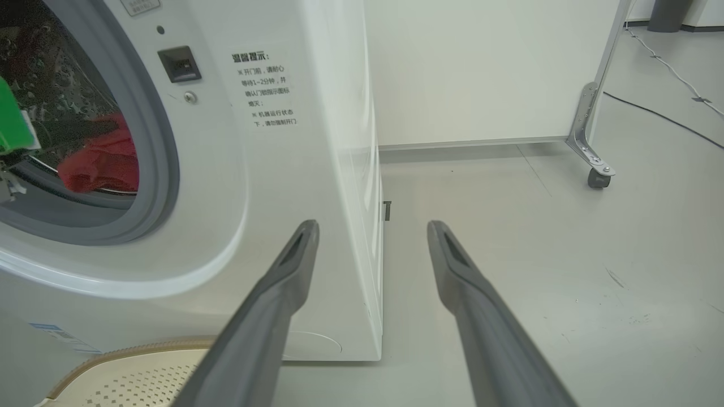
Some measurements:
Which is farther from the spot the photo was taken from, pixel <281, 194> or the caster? caster
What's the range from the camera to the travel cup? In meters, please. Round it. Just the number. no travel cup visible
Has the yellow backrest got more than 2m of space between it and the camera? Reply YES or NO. no yellow backrest in this image
